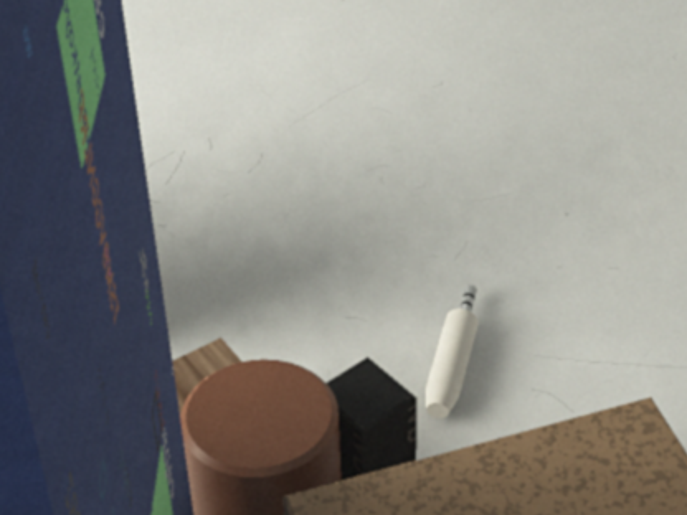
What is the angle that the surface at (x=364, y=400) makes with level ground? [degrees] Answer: 0
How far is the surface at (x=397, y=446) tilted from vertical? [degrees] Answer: 0
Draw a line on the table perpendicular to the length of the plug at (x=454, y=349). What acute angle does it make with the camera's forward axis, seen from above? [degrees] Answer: 76
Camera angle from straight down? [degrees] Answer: 48
